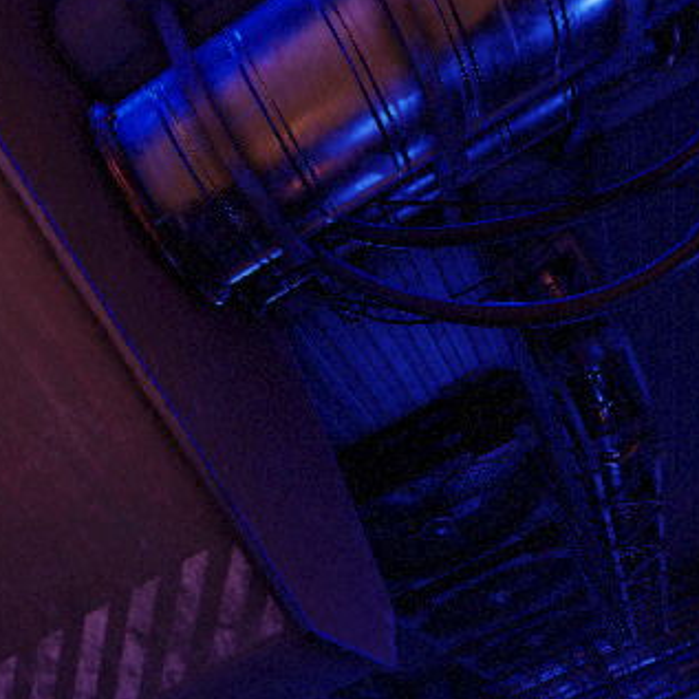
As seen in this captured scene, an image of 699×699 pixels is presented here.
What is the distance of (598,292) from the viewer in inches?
213

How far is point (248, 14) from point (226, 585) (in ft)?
14.7

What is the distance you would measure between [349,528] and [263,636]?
8.05ft

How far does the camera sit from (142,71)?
6.81 m

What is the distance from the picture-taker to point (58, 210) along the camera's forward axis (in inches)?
175

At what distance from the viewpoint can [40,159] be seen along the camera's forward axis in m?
4.64

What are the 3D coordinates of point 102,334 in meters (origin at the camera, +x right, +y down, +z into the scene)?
(-1.51, -0.06, 4.36)

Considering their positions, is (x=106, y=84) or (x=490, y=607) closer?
(x=106, y=84)

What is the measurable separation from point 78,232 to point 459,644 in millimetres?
19195

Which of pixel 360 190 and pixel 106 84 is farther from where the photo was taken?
pixel 106 84

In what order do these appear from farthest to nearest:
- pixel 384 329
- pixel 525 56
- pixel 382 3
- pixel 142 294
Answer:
pixel 384 329 > pixel 525 56 > pixel 382 3 > pixel 142 294

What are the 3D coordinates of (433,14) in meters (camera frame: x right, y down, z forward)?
(0.59, -2.32, 5.56)

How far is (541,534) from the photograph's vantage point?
16866 mm

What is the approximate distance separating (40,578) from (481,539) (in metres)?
12.6

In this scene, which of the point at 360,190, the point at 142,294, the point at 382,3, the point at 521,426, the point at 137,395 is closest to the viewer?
the point at 137,395

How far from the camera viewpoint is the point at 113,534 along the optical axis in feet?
14.8

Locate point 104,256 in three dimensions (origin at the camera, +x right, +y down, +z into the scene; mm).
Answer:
(-1599, -562, 4742)

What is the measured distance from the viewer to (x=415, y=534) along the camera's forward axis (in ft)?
46.1

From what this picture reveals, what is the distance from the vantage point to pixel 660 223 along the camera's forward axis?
11.2 meters

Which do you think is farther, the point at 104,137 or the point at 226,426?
the point at 104,137

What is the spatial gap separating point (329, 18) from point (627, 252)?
735 cm

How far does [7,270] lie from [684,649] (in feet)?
101

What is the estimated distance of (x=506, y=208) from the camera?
9.92 m
